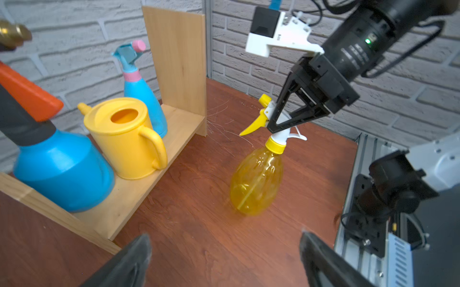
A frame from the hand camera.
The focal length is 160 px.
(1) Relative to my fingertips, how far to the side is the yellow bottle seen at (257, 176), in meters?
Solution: right 0.055
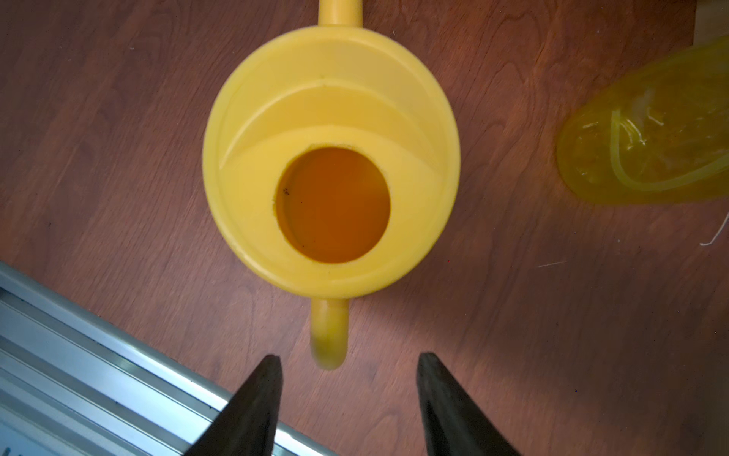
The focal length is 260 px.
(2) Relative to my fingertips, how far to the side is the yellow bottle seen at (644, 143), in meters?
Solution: right 0.187
